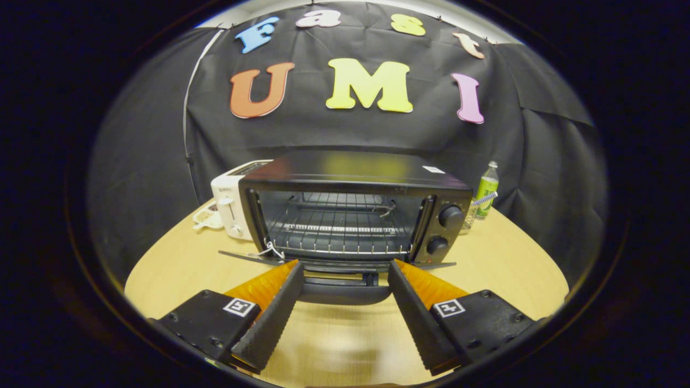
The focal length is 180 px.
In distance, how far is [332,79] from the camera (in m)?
0.562

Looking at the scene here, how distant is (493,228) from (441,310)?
0.503 meters

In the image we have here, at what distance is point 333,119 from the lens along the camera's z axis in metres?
0.603

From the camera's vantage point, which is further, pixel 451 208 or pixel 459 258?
pixel 459 258

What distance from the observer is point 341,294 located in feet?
0.427

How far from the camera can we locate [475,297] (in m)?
0.058

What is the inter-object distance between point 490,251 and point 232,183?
0.562 m

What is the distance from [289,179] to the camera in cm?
19.5

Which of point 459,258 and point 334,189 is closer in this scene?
point 334,189

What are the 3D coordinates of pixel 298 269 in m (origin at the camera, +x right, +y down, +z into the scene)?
(-0.038, 0.070, 0.130)

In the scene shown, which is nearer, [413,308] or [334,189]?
[413,308]

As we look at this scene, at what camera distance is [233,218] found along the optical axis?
0.294 meters

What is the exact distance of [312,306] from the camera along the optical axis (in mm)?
192

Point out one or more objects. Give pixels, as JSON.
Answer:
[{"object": "oven", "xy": [345, 210]}]

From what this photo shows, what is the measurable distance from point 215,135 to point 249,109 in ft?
0.681

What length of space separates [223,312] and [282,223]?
27.8 centimetres

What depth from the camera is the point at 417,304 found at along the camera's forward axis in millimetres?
73

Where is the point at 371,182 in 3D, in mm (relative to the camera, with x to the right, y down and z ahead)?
(28, -14, 190)
